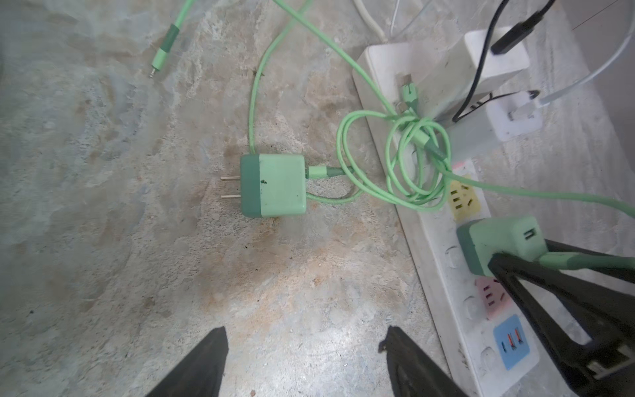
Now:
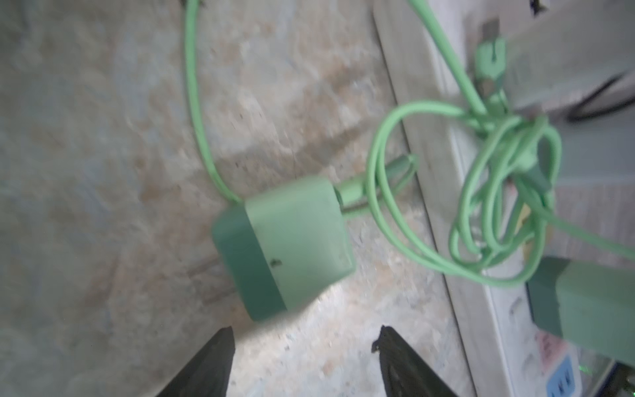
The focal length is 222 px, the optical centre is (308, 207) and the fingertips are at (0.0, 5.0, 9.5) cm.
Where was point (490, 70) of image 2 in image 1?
[408, 99]
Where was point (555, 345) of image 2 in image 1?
[498, 298]
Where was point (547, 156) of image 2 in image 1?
[442, 141]
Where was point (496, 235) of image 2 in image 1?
[413, 181]
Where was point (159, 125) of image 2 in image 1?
[237, 123]
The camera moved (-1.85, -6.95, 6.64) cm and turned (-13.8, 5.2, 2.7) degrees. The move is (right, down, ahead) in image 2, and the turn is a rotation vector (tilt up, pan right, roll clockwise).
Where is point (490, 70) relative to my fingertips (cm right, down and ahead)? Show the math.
Same point in image 1: (408, 99)
Lens distortion: small
Corrected for the turn = (408, 99) rotated by (13.8, -5.2, -2.7) degrees = (392, 24)
Disparity in x = 392 - 490 = -98 px
Pixels from centre = 392 - 308 = 84 px
Depth = (focal length × move right - pixels from centre × move ahead) / disparity = (222 × (-1.85) - 84 × 6.64) / (-98) = (-410.7 - 557.76) / (-98) = -968.46 / (-98) = 9.9 cm
Right of the camera ≈ 8.1 cm
Down from the camera ≈ -5.7 cm
Offset = (right, down, depth) - fingertips = (8.1, -5.7, 9.9) - (0.0, 5.0, 9.5) = (8.1, -10.7, 0.4) cm
Between the fingers? no
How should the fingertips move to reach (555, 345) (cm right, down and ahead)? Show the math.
Same point in image 1: (498, 298)
Lens distortion: small
Corrected for the turn = (498, 298) rotated by (13.8, -5.2, -2.7) degrees = (458, 229)
Disparity in y = 229 - 345 = -116 px
Pixels from centre = 229 - 207 = 22 px
Depth = (focal length × move down - pixels from centre × move ahead) / disparity = (222 × (-6.95) - 22 × 6.64) / (-116) = (-1542.9 - 146.08) / (-116) = -1688.98 / (-116) = 14.6 cm
Right of the camera ≈ 16.3 cm
Down from the camera ≈ 8.4 cm
Offset = (right, down, depth) - fingertips = (16.3, 8.4, 14.6) - (0.0, 5.0, 9.5) = (16.3, 3.4, 5.1) cm
Between the fingers? no
